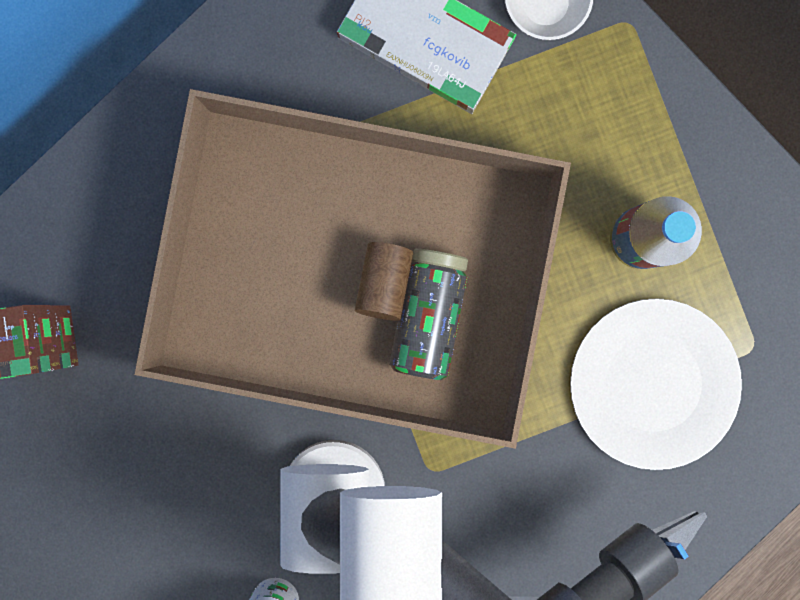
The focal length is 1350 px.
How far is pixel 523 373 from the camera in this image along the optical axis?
1.398m

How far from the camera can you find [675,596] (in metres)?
1.508

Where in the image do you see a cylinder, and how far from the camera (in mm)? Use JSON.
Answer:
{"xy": [384, 281], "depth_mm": 1427}

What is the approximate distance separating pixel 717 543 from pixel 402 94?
61.4 cm

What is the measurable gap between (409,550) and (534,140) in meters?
0.572

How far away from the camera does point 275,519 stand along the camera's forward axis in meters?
1.508

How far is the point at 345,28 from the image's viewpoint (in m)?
1.472

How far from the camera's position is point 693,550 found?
1508mm

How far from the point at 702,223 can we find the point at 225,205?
0.534 m

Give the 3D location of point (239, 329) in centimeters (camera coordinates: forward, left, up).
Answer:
(150.5, 17.9, -3.3)

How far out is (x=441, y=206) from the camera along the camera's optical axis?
150.6 centimetres

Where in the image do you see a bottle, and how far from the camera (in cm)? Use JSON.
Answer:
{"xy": [656, 233], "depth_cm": 132.8}

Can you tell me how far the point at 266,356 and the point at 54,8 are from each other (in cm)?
43.5

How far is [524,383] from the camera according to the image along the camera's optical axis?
1.388 meters

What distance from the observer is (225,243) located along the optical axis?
4.939 feet

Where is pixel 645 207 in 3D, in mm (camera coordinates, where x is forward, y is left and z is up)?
(1357, -247, 93)
